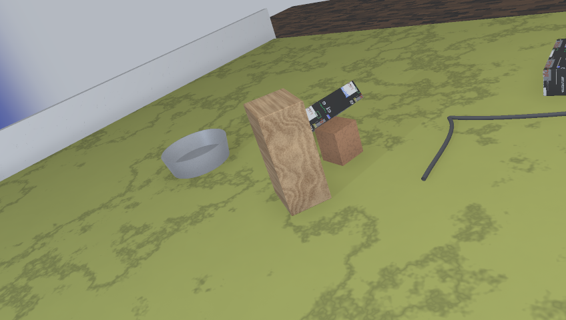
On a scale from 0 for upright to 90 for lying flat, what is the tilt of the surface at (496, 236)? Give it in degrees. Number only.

90

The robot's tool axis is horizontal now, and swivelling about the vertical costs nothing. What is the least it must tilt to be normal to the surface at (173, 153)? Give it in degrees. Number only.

10

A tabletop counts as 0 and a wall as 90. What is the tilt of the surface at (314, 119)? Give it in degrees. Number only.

60

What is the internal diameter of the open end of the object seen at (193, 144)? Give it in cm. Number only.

12

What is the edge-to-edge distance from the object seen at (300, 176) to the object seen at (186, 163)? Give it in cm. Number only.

16

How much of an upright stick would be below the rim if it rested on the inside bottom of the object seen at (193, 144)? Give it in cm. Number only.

3

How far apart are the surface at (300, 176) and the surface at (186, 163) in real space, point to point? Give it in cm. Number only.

26

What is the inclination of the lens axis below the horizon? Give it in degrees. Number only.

26

